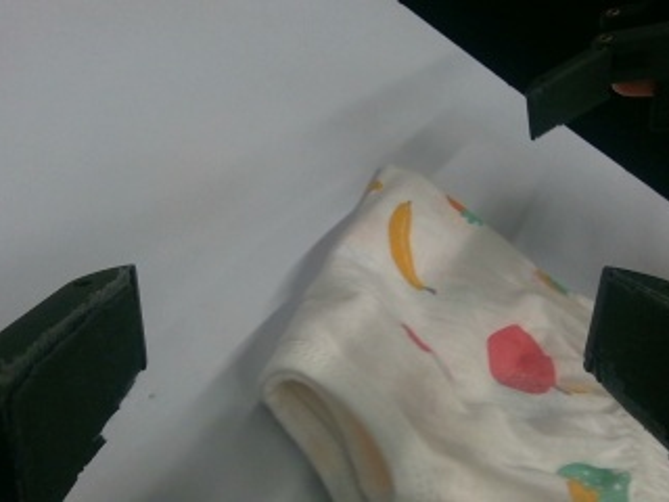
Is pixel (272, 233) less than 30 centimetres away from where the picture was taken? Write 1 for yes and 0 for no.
1
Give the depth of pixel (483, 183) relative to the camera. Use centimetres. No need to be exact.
28 centimetres
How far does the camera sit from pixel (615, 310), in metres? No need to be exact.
0.08 metres
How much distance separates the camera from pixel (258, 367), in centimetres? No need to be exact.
15 centimetres
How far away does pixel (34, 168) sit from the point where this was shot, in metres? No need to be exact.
0.16 metres
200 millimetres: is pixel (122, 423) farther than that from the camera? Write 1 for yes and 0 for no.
0
